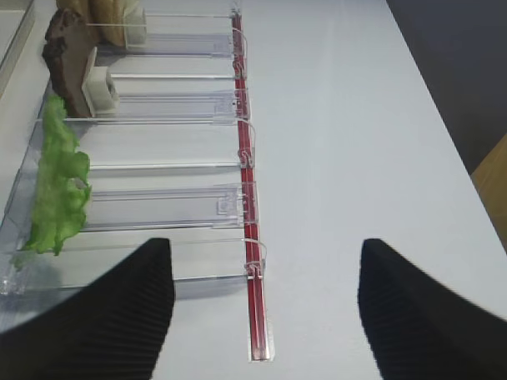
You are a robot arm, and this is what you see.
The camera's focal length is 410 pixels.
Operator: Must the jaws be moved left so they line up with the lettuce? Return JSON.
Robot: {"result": true}
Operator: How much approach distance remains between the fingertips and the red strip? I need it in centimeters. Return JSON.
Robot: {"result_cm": 13.6}
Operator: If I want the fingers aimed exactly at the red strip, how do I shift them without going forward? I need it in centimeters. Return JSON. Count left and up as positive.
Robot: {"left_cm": 0.8, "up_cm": -11.6}
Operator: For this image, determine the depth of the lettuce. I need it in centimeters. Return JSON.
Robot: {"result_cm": 24.3}
